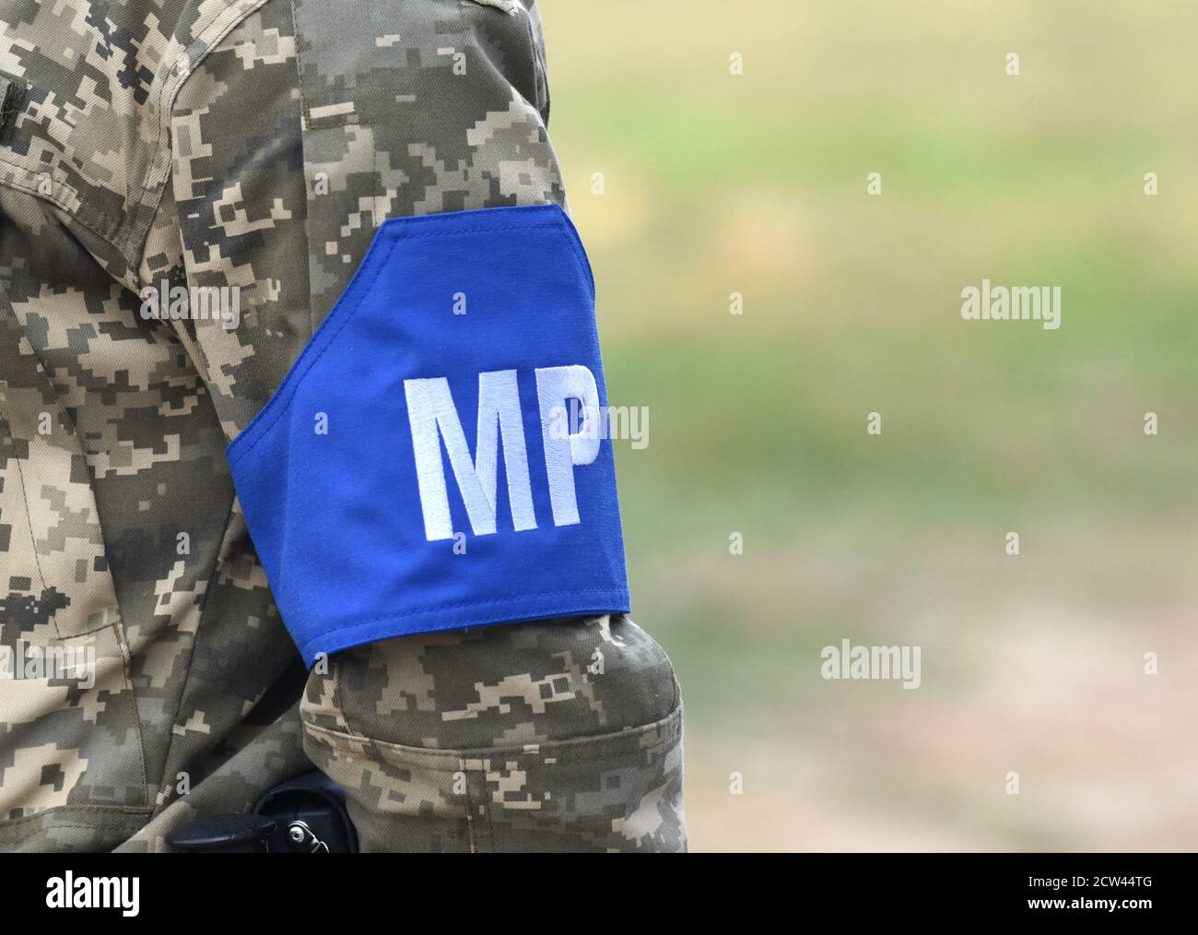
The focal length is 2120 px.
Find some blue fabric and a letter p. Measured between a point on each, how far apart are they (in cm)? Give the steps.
Blue fabric: at (375, 420), depth ≈ 87.1 cm
Letter p: at (570, 443), depth ≈ 89.8 cm
Offset in the image plane ≈ 8.0 cm
Depth offset = 89.8 - 87.1 = 2.7 cm
Total distance = √(offset in the image plane² + depth offset²) = √(8.0² + 2.7²) = 8.4 cm
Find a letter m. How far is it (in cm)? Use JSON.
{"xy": [466, 468], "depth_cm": 87.5}
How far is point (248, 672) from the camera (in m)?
0.972
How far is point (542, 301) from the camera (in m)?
0.899
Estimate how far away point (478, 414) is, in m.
0.880
